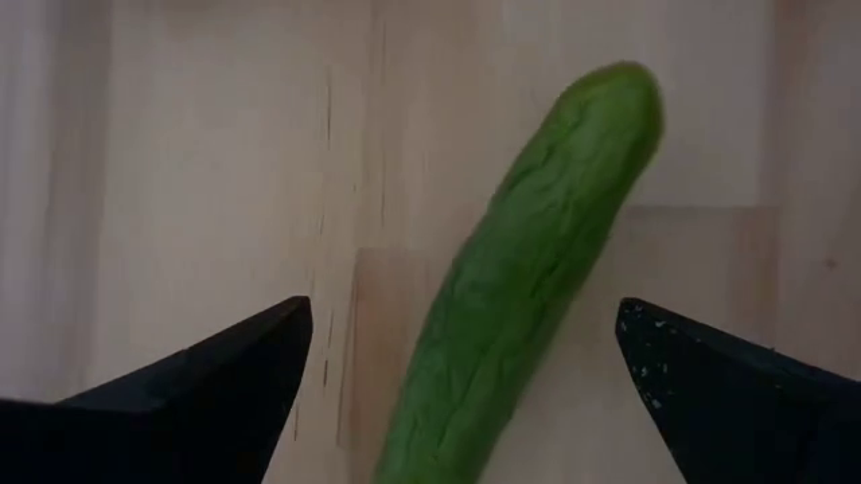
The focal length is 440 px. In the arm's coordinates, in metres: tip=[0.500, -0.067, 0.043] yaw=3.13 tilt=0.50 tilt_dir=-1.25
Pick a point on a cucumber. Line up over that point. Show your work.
Cucumber: at (518, 288)
Going straight down, the gripper lands at: (476, 319)
Error right in the image ≈ 0.012 m
Error up in the image ≈ 0.008 m
Image right, in the arm's axes = (cos(yaw), sin(yaw)) = (cos(3.13), sin(3.13)) = (-1.000, 0.012)
Image up, in the arm's axes = (-sin(yaw), cos(yaw)) = (-0.012, -1.000)
Move = error right × image right + error up × image up = 0.012 × (-1.000, 0.012) + 0.008 × (-0.012, -1.000) = (-0.012, -0.008) m
New position = tip + move = (0.500, -0.067) + (-0.012, -0.008) = (0.488, -0.075) m
Length of the move = √((-0.012)² + (-0.008)²) = 0.014 m
Lined up before moving (within 0.02 m)? 0.014 < 0.02, so yes
